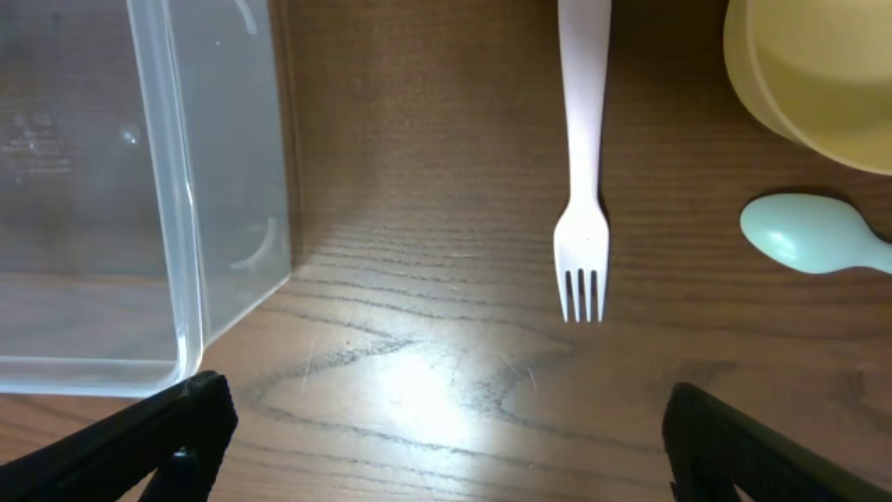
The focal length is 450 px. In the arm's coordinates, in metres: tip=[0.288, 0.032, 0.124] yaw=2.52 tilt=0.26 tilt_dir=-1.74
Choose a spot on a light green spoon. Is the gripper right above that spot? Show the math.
Light green spoon: pixel (806, 229)
Going straight down, the gripper lands at: (474, 267)
Gap right in the image ≈ 0.145 m
Gap up in the image ≈ 0.025 m
Image right, in the arm's axes = (cos(yaw), sin(yaw)) = (cos(2.52), sin(2.52)) = (-0.813, 0.582)
Image up, in the arm's axes = (-sin(yaw), cos(yaw)) = (-0.582, -0.813)
Move = gap right × image right + gap up × image up = 0.145 × (-0.813, 0.582) + 0.025 × (-0.582, -0.813) = (-0.132, 0.064) m
Goal = tip + move = (0.288, 0.032) + (-0.132, 0.064) = (0.156, 0.096) m
Distance to move = √((-0.132)² + 0.064²) = 0.147 m
Lined up (within 0.02 m)? 0.147 ≥ 0.02, so no
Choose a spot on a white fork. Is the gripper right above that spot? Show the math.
White fork: pixel (583, 64)
Going straight down, the gripper lands at: (474, 267)
Gap right in the image ≈ 0.045 m
Gap up in the image ≈ 0.095 m
Image right, in the arm's axes = (cos(yaw), sin(yaw)) = (cos(2.52), sin(2.52)) = (-0.813, 0.582)
Image up, in the arm's axes = (-sin(yaw), cos(yaw)) = (-0.582, -0.813)
Move = gap right × image right + gap up × image up = 0.045 × (-0.813, 0.582) + 0.095 × (-0.582, -0.813) = (-0.092, -0.051) m
Goal = tip + move = (0.288, 0.032) + (-0.092, -0.051) = (0.196, -0.019) m
Distance to move = √((-0.092)² + (-0.051)²) = 0.105 m
Lined up (within 0.02 m)? 0.105 ≥ 0.02, so no
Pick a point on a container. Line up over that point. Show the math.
Container: pixel (147, 255)
Going straight down, the gripper lands at: (474, 267)
Gap right in the image ≈ -0.185 m
Gap up in the image ≈ -0.001 m
Image right, in the arm's axes = (cos(yaw), sin(yaw)) = (cos(2.52), sin(2.52)) = (-0.813, 0.582)
Image up, in the arm's axes = (-sin(yaw), cos(yaw)) = (-0.582, -0.813)
Move = gap right × image right + gap up × image up = -0.185 × (-0.813, 0.582) + (-0.001) × (-0.582, -0.813) = (0.151, -0.107) m
Goal = tip + move = (0.288, 0.032) + (0.151, -0.107) = (0.439, -0.075) m
Distance to move = √(0.151² + (-0.107)²) = 0.185 m
Lined up before the move (within 0.02 m)? 0.185 ≥ 0.02, so no
